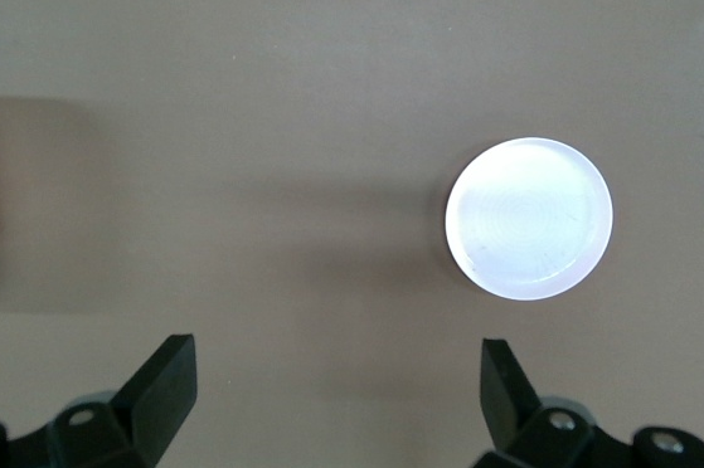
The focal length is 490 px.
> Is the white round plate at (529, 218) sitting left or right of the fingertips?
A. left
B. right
B.
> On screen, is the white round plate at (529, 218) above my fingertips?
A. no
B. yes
B.
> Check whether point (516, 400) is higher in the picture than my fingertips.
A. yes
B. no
B.
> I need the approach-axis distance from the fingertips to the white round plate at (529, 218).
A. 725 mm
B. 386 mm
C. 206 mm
B.
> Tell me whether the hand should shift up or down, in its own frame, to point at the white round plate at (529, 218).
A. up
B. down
B.
